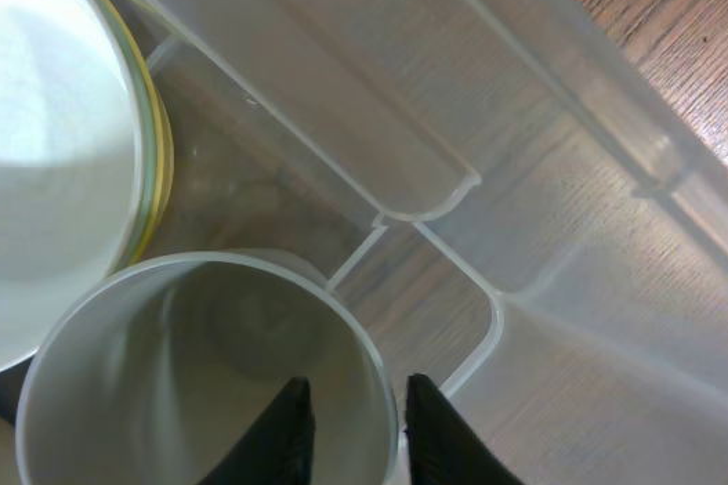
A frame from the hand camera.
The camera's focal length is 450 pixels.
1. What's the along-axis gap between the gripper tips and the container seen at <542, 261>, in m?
That'd be 0.097 m.
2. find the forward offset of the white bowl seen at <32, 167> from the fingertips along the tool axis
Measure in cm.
Roughly 7.1 cm ahead of the tips.
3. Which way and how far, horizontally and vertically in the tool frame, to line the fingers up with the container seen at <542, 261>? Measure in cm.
You'd move 7.7 cm right and 2.0 cm down.
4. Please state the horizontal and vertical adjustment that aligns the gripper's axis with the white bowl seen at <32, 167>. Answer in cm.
Move 10.9 cm left and 2.9 cm up.
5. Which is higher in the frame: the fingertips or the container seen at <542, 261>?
In the frame, the container seen at <542, 261> appears higher than the fingertips.
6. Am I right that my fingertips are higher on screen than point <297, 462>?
Yes.
